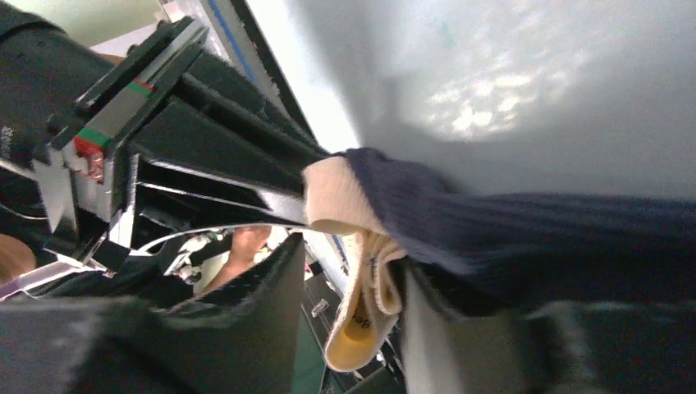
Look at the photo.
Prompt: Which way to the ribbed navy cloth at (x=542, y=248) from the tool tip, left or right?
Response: right

